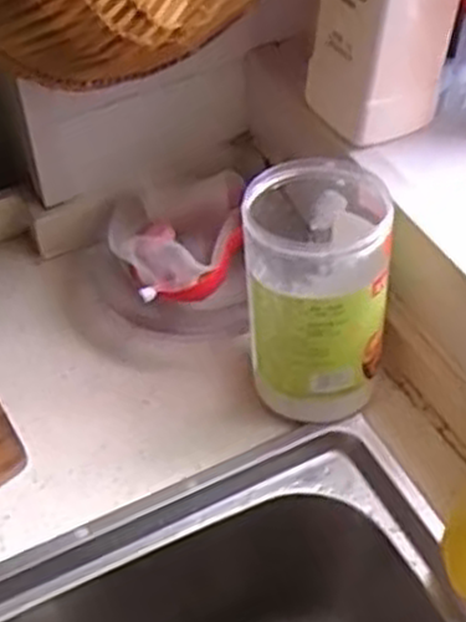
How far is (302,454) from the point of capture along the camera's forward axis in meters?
0.642

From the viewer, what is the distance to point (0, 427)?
0.650m

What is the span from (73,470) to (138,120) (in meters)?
0.312

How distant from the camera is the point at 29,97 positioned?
683 mm

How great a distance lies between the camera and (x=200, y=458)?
635 mm

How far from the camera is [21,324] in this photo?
28.41 inches

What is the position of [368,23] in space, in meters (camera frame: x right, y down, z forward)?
(0.094, -0.199, 0.604)

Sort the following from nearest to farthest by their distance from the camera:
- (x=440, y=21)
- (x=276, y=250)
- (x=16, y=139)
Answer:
(x=276, y=250) → (x=440, y=21) → (x=16, y=139)

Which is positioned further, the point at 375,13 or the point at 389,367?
the point at 389,367

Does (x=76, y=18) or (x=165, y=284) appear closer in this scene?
(x=76, y=18)

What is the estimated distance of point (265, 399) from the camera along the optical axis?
0.644m

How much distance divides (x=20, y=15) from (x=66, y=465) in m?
0.311

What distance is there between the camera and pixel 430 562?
0.585m

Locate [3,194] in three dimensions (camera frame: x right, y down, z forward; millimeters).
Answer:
(-199, -100, 758)

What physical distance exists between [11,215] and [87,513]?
0.968ft

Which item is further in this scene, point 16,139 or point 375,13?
point 16,139

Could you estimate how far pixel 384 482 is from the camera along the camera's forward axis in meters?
0.627

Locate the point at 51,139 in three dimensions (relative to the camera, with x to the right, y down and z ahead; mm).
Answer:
(-155, -145, 747)

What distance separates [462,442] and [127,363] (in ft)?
0.886

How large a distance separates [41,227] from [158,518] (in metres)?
0.289

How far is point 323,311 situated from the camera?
57.4 cm

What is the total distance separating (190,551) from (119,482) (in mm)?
71

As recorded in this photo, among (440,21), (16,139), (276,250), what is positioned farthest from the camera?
(16,139)
